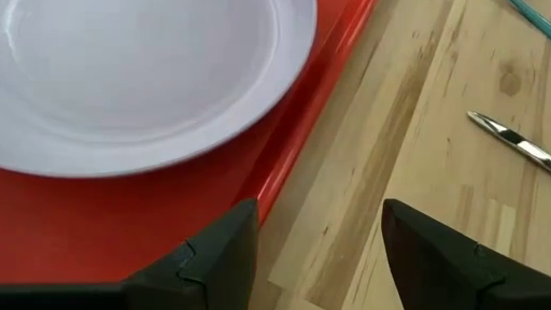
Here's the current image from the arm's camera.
Would the test x > width / 2 evaluate to true for the plate @ <123, 58>?
no
In photo terms, if a rope tied to the plate @ <123, 58> is pulled rightwards, does the plate @ <123, 58> move toward the centre or away from the centre?
toward the centre
